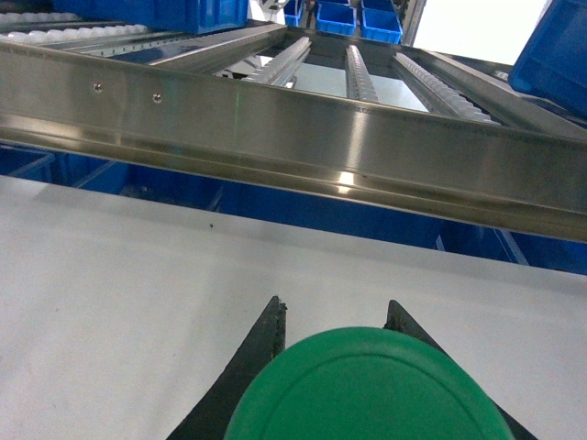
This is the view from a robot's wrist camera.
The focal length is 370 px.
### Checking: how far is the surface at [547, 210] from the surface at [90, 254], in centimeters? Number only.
47.6

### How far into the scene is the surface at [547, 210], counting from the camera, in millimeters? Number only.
375

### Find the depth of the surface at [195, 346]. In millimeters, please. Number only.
322

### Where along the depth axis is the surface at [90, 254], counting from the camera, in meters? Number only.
0.385

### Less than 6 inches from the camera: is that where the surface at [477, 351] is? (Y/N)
N.

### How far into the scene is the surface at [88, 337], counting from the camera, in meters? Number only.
0.316

